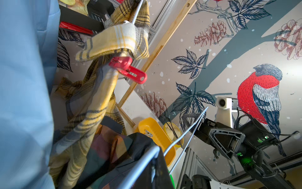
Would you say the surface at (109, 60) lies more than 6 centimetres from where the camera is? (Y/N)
Y.
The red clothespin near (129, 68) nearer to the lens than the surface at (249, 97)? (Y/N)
Y.
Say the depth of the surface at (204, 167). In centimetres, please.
Around 74.5 centimetres.
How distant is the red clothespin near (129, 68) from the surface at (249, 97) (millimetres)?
Around 735 millimetres.
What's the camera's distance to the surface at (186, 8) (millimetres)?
Around 354 millimetres.
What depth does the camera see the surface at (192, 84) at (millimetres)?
Around 711 millimetres.
